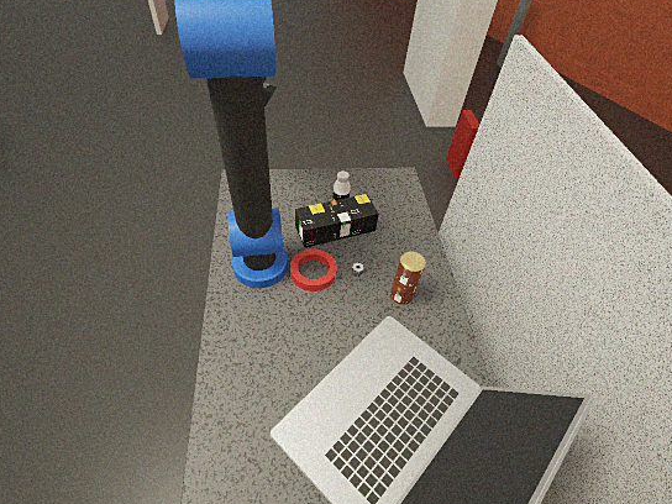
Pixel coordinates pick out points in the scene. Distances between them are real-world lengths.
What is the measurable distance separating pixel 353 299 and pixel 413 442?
1.070 feet

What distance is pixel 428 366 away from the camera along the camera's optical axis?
80.8 centimetres

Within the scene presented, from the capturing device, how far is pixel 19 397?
141.9 centimetres

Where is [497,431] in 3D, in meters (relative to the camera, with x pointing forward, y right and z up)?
(0.653, 0.265, -0.296)

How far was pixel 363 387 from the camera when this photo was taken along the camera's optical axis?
30.35 inches

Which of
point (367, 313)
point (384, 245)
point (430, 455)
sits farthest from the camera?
point (384, 245)

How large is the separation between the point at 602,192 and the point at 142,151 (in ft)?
7.78

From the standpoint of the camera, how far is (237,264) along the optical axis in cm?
91.5

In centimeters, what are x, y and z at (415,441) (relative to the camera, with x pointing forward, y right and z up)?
(71.2, 14.3, -34.1)

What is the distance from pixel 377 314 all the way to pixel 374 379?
15.9 cm

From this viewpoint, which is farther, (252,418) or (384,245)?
(384,245)

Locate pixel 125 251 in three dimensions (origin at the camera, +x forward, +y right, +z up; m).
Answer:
(1.881, -0.998, 0.002)

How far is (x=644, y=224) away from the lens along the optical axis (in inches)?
25.21

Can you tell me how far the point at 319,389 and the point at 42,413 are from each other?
1.23m

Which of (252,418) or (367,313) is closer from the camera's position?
(252,418)

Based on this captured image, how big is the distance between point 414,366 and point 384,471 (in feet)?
0.68

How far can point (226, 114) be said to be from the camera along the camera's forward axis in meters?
0.56

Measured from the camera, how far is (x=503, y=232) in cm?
105.8

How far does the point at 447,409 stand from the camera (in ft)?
2.47

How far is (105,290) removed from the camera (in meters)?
1.73

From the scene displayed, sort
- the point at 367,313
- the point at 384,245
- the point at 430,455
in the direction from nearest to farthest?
the point at 430,455
the point at 367,313
the point at 384,245

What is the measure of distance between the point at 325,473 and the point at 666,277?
2.028 ft
